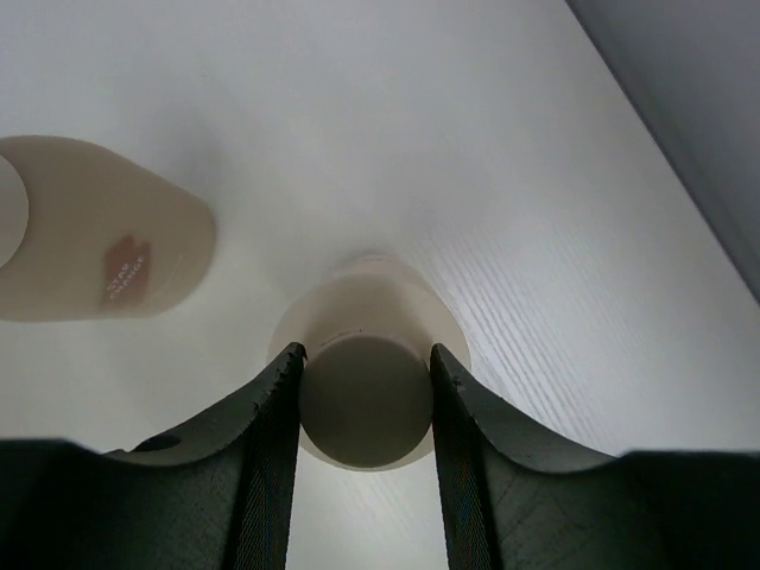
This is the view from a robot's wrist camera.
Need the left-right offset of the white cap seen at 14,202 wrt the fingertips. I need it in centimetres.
It's 11.5 cm left.

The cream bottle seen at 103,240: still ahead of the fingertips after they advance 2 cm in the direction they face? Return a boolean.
True

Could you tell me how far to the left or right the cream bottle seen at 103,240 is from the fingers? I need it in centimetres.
Estimate: 10.7 cm left.

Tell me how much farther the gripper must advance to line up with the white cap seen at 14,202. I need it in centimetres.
3.8 cm ahead.

